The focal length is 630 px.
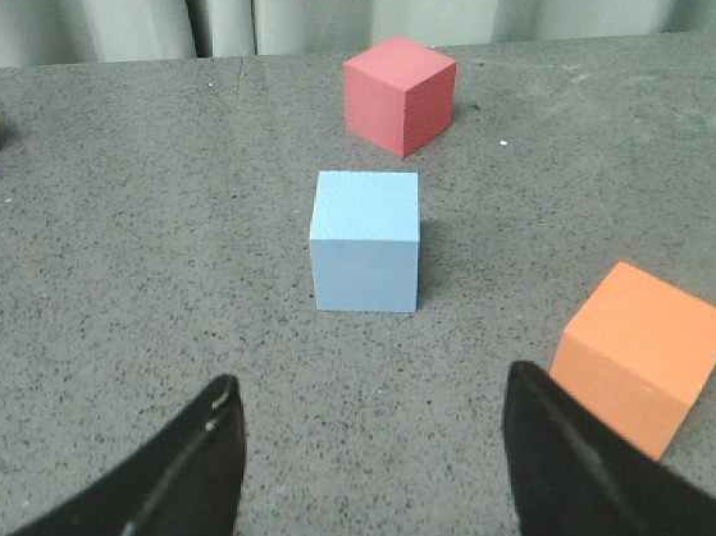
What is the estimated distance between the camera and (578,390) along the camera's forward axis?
309 millimetres

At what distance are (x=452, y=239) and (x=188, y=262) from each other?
174 millimetres

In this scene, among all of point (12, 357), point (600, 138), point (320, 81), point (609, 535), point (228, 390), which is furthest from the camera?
point (320, 81)

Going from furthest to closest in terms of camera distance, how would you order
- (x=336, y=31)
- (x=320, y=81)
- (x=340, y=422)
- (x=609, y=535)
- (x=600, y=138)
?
(x=336, y=31) → (x=320, y=81) → (x=600, y=138) → (x=340, y=422) → (x=609, y=535)

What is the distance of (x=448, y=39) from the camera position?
0.622 m

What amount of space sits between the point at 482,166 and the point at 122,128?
0.292 m

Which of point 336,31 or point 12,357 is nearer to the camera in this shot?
point 12,357

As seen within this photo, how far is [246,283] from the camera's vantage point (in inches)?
15.69

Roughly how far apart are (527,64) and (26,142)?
17.17 inches

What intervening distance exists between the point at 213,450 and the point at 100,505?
2.3 centimetres

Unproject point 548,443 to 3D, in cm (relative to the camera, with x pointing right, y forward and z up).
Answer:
(2.8, 9.2, -2.5)

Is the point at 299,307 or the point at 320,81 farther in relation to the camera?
the point at 320,81

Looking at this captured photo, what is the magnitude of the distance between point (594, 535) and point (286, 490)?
0.818 feet

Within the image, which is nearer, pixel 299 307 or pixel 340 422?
pixel 340 422

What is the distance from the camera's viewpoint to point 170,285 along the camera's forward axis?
398mm

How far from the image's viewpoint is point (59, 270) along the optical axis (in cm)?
40.8

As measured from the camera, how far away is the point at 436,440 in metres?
0.322

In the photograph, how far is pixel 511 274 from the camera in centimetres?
39.9

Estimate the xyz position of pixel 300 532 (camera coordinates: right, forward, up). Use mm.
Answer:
(-26, 293, -120)

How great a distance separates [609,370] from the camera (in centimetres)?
28.6

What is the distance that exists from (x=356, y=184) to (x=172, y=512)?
302mm

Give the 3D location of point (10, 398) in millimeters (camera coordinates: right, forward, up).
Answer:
(-184, 345, -69)

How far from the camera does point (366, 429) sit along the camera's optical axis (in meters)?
0.328
